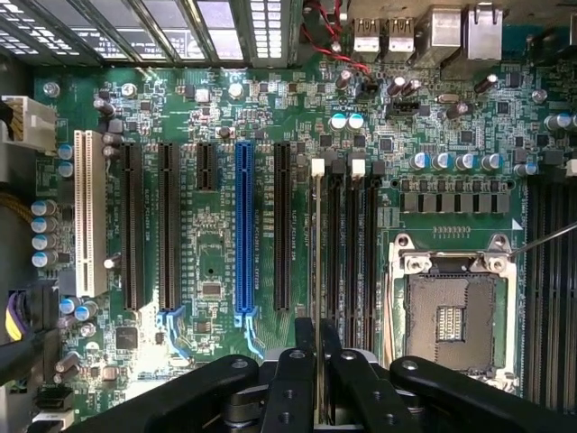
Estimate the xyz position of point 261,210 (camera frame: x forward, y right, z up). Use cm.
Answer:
(19.7, -1.5, 0.6)

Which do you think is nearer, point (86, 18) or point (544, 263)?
point (86, 18)

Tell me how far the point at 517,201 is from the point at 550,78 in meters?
0.072

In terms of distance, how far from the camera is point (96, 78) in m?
0.192

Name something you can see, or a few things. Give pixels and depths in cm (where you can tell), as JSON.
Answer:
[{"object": "open processor socket", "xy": [452, 316], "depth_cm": 19.9}, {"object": "ram", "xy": [316, 270]}]

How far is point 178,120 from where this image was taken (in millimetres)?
194

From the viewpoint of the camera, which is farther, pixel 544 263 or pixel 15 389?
pixel 544 263

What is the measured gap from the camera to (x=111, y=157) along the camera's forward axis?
18.8 cm

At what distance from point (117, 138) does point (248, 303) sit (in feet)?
0.368

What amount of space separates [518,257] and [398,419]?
170mm

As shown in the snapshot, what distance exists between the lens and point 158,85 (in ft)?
0.634

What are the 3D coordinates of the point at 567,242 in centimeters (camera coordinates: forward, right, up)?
(19.9, 15.9, -1.2)

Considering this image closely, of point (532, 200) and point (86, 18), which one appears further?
point (532, 200)

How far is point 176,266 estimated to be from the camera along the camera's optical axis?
0.624ft

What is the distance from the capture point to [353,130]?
0.194 meters

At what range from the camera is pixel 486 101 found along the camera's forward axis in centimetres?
19.8

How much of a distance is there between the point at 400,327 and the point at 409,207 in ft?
0.222

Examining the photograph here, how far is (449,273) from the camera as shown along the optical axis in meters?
0.197
